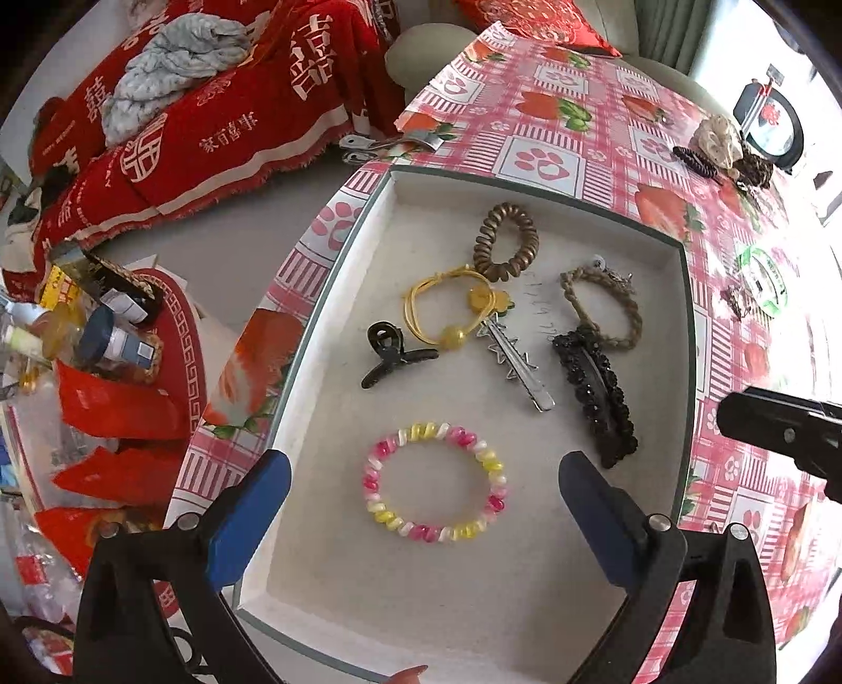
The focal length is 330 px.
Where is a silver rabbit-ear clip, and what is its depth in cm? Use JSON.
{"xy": [492, 329], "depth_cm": 17.5}
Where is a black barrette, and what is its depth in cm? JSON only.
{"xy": [384, 335], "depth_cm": 16.9}
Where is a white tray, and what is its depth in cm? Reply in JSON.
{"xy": [513, 604], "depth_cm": 13.5}
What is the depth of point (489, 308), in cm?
17.7
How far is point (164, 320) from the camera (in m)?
0.452
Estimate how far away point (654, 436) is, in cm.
15.5
